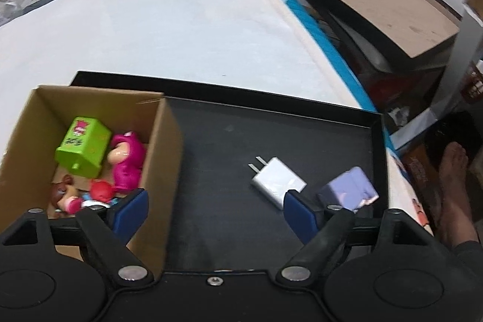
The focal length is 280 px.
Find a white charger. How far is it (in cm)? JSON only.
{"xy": [276, 181], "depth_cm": 27.5}
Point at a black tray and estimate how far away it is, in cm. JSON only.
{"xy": [282, 119], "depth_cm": 33.1}
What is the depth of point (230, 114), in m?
0.34
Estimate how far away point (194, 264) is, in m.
0.25
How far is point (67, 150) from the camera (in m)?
0.25
